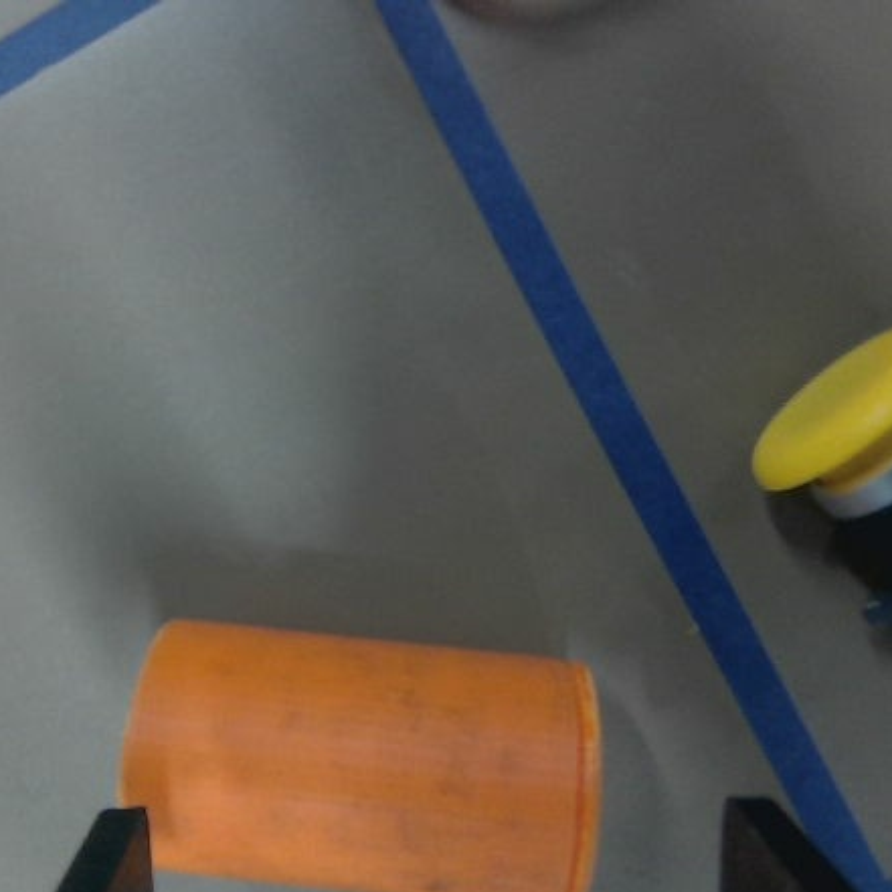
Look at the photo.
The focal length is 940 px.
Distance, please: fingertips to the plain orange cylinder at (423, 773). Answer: 1.0 centimetres.
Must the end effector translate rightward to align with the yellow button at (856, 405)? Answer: Yes.
